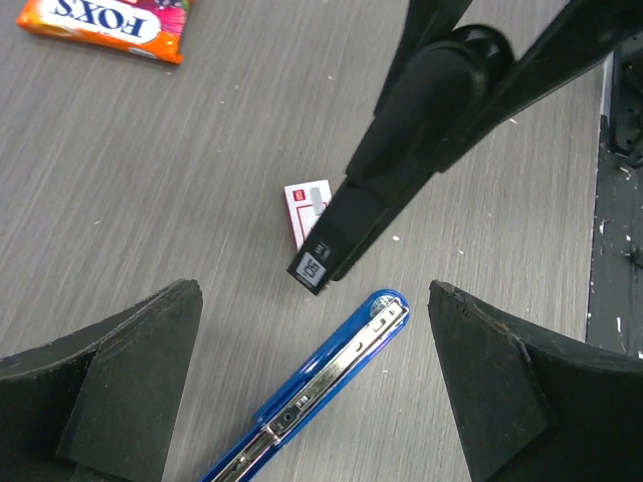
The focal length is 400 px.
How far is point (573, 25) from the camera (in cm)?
10.7
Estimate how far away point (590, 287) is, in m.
0.366
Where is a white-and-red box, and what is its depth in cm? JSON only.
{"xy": [308, 198], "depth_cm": 34.0}
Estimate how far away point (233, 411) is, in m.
0.298
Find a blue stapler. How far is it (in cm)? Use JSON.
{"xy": [378, 320], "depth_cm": 30.4}
